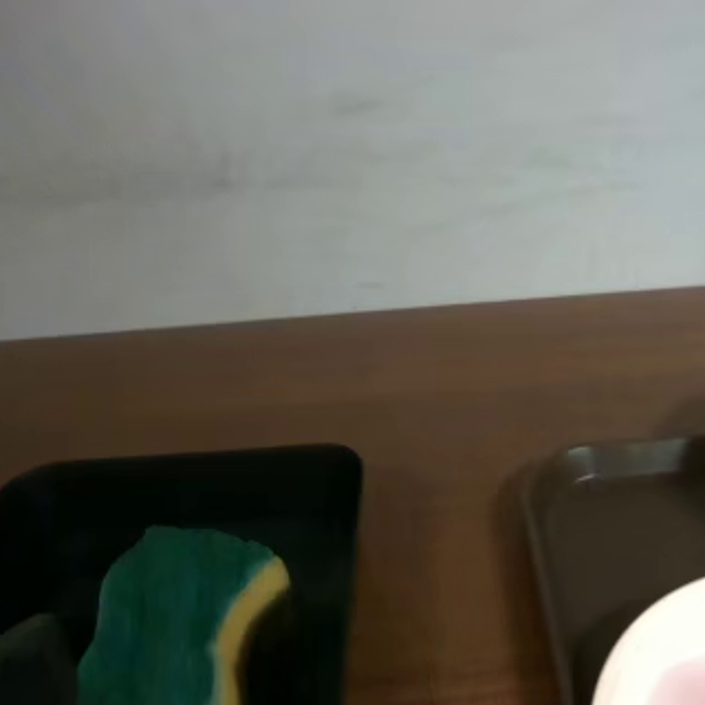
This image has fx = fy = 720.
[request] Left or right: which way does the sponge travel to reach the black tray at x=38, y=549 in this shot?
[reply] left
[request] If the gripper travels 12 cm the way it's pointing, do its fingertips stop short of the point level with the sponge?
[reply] yep
